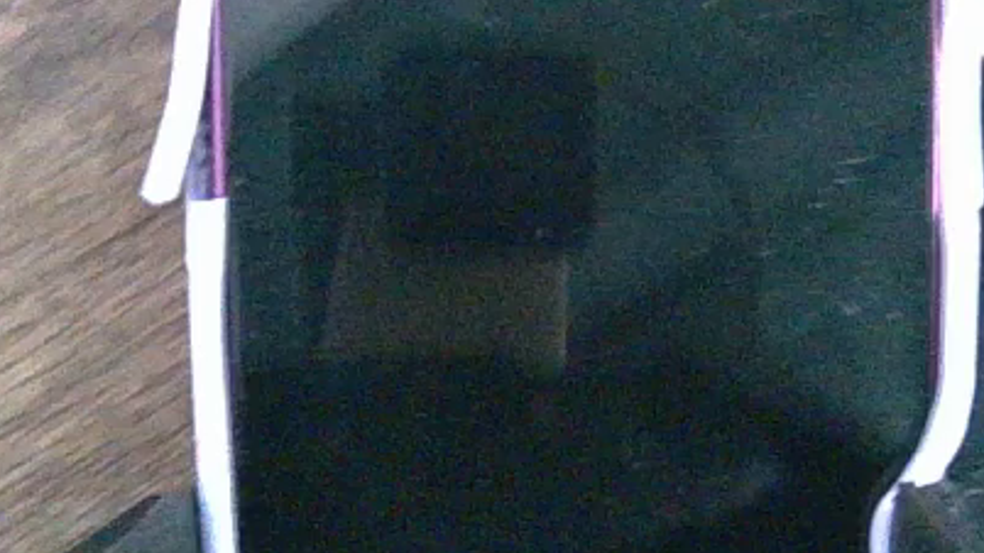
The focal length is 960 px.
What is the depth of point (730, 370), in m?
0.10
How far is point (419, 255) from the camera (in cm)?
9.3
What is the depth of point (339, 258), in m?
0.09
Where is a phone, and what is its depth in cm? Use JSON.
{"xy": [574, 113], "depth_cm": 9.5}
